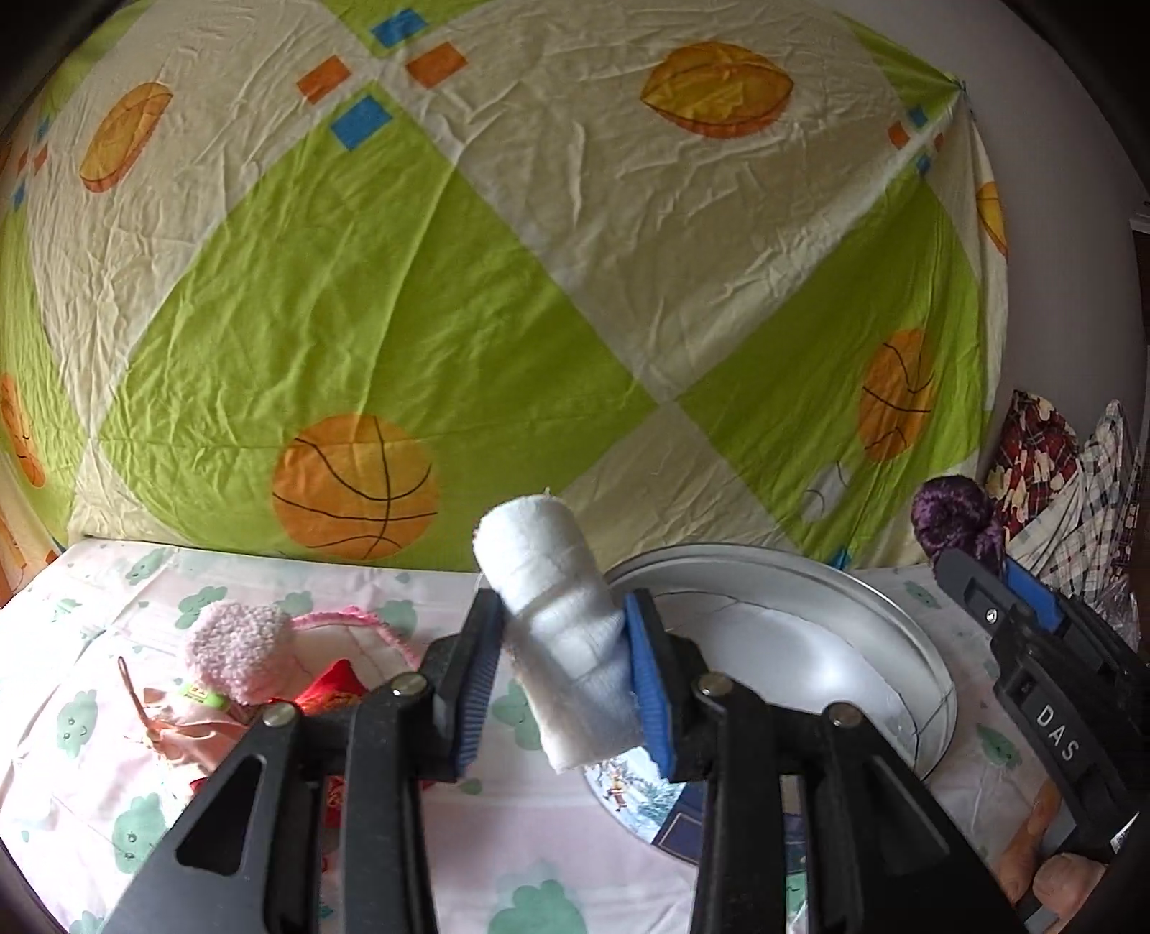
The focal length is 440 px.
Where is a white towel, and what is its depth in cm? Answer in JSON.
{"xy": [565, 636], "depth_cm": 10.8}
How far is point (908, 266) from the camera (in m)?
0.322
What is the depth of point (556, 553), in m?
0.120
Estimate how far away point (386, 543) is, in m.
0.367
